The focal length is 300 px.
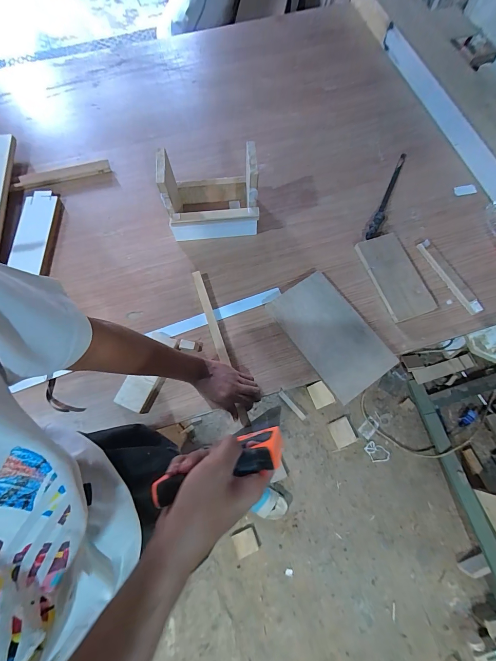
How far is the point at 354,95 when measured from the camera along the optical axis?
2.964 feet

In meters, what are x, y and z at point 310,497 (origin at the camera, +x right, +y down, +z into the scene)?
(0.252, 0.676, 1.209)

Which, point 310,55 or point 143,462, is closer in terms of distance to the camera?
point 143,462

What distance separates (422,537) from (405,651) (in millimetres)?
359

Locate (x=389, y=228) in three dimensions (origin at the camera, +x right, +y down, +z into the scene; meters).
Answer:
(0.350, -0.253, 0.739)

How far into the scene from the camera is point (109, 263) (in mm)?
712

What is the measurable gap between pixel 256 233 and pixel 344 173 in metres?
0.303

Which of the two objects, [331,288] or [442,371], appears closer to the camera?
[331,288]

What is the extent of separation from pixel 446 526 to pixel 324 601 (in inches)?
21.31

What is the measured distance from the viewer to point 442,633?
3.425 ft

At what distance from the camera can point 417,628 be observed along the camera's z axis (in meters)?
1.055

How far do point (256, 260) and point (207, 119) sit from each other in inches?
20.25

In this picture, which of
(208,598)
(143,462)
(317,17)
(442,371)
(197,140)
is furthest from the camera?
(442,371)

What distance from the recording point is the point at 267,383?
62.1 cm

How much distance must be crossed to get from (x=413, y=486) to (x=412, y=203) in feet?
3.496

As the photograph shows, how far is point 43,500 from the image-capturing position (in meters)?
0.258

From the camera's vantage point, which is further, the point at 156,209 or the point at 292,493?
the point at 292,493

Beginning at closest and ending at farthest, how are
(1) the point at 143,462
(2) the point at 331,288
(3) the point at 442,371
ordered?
(1) the point at 143,462, (2) the point at 331,288, (3) the point at 442,371

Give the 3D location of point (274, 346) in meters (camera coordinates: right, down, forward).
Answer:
(0.058, 0.034, 0.641)

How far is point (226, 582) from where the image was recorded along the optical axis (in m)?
1.120

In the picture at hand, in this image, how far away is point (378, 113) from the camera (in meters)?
0.873

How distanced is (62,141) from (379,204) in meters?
0.870

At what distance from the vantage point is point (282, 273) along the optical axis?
703 mm
